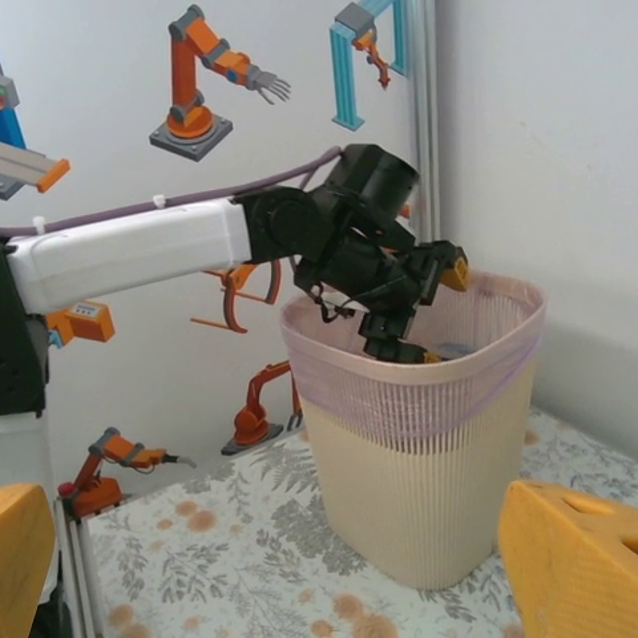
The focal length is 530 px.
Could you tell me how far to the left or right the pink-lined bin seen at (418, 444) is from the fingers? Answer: right: 13.6 cm
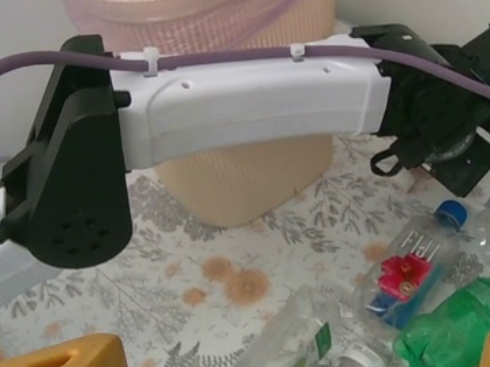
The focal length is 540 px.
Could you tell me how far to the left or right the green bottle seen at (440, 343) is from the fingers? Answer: right: 11.3 cm
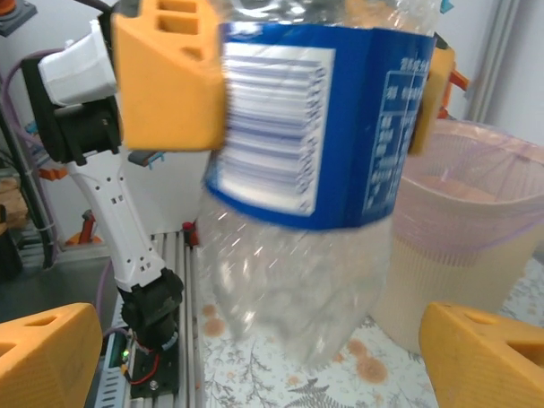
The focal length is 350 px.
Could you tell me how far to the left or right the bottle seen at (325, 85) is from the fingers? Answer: right: 1.2 cm
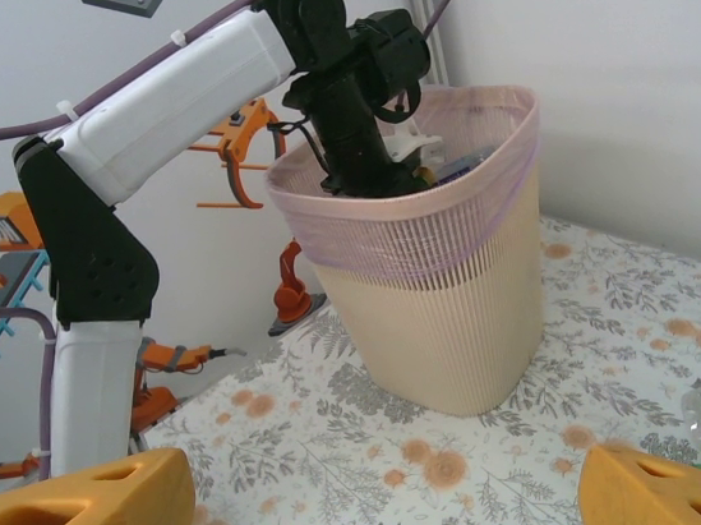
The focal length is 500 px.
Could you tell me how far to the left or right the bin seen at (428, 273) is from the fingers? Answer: right: 3.9 cm
